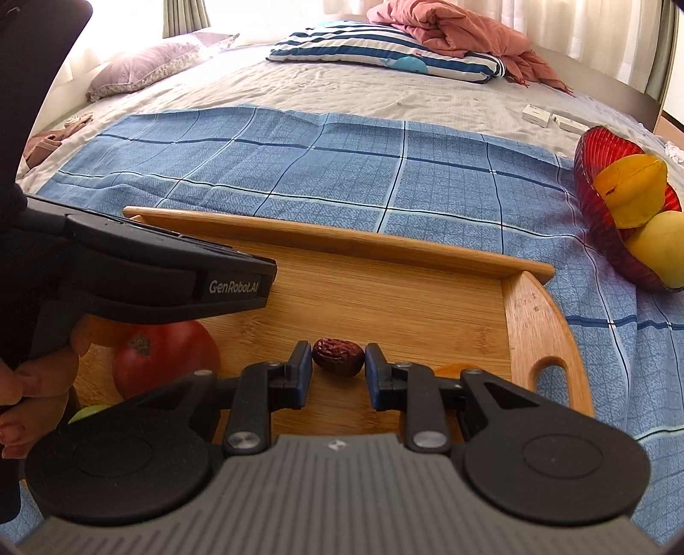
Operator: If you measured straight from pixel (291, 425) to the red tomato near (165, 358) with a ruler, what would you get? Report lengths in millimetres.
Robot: About 74mm
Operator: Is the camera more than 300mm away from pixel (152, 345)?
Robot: No
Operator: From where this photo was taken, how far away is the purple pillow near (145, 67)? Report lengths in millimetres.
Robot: About 837mm
